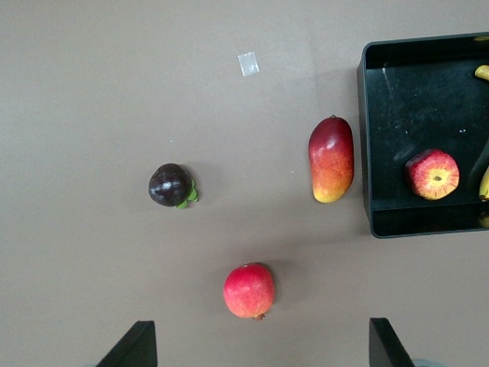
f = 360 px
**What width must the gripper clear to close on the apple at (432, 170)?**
Just about 6.6 centimeters.

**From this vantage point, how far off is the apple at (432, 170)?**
Maybe 48.0 centimeters.

